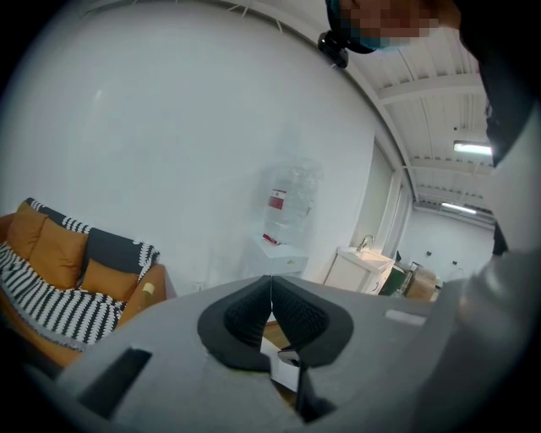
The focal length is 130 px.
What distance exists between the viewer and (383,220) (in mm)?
2381

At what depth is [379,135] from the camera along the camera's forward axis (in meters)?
1.537

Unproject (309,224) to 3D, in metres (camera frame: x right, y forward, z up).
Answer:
(0.330, 1.066, -0.089)

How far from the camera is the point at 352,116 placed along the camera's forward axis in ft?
3.523

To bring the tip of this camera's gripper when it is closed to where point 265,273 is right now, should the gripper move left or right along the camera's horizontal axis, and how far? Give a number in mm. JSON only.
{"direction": "left", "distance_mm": 35}

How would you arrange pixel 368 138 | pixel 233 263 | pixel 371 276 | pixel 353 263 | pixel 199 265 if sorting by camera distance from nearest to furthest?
pixel 199 265 < pixel 233 263 < pixel 371 276 < pixel 353 263 < pixel 368 138

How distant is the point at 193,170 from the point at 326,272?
161.7 centimetres

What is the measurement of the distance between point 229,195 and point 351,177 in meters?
1.233

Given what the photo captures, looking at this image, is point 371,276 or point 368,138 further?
point 368,138

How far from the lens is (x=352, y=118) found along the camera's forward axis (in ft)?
3.542

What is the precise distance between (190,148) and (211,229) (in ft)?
1.618

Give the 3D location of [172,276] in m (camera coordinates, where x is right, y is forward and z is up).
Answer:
(-0.667, 0.685, -0.418)

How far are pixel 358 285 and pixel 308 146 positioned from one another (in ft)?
4.540

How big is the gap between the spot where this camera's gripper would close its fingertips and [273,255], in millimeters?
533

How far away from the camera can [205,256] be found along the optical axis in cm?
76.1

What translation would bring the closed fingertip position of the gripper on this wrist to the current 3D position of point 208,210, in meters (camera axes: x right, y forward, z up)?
(-0.381, 0.605, 0.077)

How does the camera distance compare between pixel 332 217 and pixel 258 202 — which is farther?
pixel 332 217

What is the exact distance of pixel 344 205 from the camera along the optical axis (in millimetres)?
1244

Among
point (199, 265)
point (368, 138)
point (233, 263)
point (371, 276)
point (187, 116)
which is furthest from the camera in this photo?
point (368, 138)

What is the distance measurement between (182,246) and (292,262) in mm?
667

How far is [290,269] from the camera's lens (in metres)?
0.678

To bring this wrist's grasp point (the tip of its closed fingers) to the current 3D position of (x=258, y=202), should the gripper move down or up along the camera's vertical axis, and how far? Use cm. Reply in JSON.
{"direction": "up", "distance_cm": 13.0}

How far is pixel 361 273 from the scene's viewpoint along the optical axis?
41.40 inches

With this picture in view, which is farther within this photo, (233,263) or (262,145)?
(233,263)

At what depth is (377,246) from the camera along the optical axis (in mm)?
2395

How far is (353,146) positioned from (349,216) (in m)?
0.786

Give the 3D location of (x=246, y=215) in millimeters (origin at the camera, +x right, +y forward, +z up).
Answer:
(-160, 817, -7)
